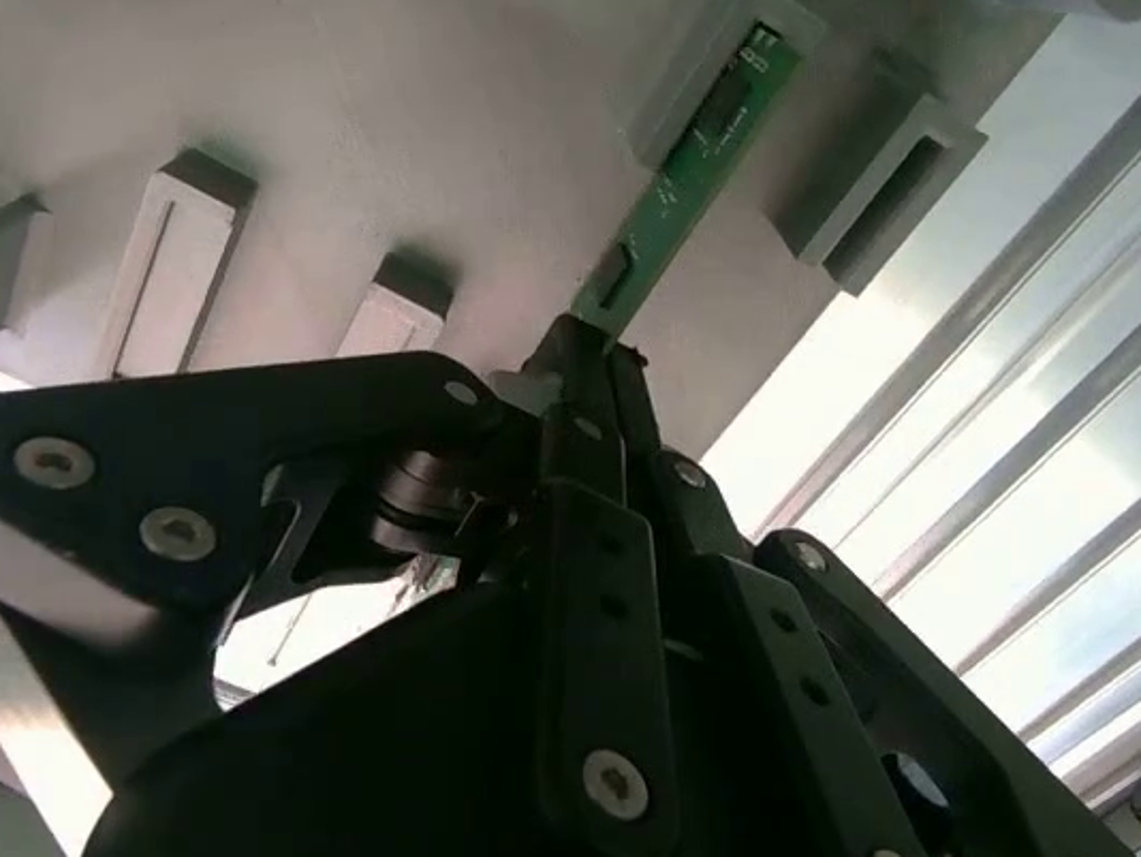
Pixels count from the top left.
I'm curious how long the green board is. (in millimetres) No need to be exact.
60 millimeters
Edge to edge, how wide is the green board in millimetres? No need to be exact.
11 millimeters
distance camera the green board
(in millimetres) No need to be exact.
153 millimeters
